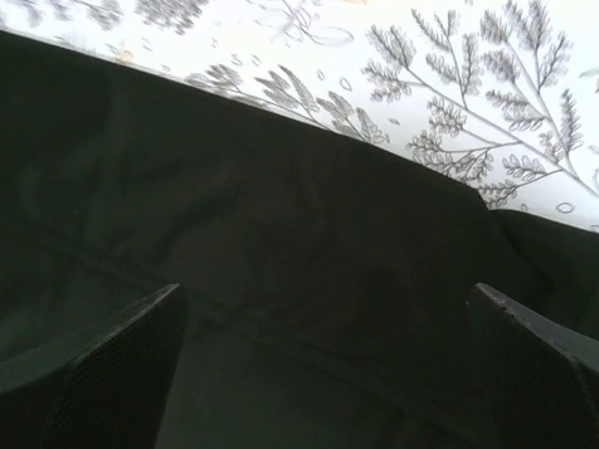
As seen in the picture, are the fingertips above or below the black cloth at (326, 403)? The fingertips appear above the black cloth at (326, 403) in the picture.
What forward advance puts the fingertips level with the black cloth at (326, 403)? 0.9 centimeters along the approach axis.
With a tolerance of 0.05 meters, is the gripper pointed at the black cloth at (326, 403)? No
